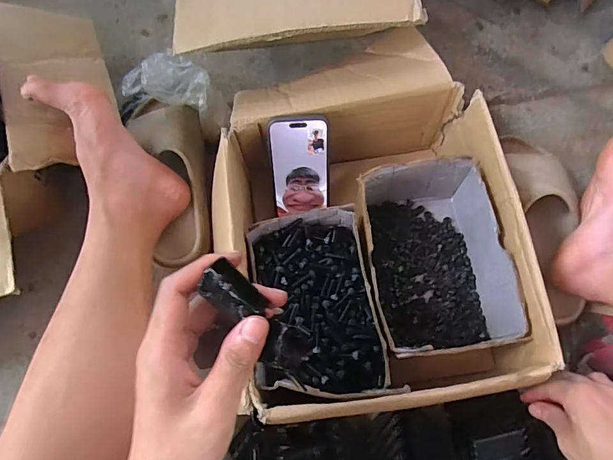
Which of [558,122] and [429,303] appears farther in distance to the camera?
[558,122]

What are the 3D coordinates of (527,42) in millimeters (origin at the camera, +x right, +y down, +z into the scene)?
(352, -299, 673)

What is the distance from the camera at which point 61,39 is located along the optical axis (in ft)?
1.87

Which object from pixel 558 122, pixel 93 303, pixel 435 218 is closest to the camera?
pixel 93 303

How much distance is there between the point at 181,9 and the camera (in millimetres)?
525

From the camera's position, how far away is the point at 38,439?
0.34m

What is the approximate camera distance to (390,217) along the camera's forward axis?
0.56m

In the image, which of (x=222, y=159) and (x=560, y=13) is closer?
(x=222, y=159)

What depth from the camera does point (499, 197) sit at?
468 mm

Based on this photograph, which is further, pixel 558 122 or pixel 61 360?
pixel 558 122

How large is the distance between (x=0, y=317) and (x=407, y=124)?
58.1 cm

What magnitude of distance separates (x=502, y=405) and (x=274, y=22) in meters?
0.50

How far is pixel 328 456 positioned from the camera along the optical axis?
45.9 centimetres

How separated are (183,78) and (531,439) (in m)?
0.61

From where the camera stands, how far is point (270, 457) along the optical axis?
474mm

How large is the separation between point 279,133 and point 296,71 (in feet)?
0.77

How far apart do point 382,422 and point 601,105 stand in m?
0.56

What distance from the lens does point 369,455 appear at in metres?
0.46

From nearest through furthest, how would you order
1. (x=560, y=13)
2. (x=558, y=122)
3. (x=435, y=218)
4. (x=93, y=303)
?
(x=93, y=303) < (x=435, y=218) < (x=558, y=122) < (x=560, y=13)

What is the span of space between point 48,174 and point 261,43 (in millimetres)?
319

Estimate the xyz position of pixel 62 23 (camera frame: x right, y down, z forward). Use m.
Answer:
(-0.340, -0.288, 0.582)

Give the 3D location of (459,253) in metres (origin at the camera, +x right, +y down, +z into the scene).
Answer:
(0.195, 0.030, 0.541)

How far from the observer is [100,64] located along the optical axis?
0.59m
